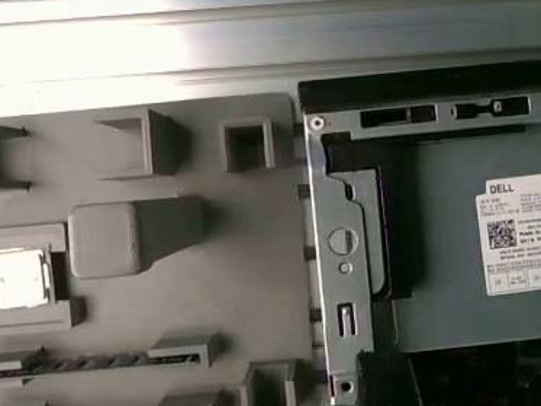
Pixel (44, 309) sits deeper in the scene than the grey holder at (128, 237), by 0.143 m.
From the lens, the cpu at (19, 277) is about 0.376 m away.
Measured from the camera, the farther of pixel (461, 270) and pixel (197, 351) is pixel (197, 351).
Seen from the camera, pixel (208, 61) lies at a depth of 0.377 m.
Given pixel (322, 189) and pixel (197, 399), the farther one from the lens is pixel (197, 399).
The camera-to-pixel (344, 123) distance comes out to 0.200 m.
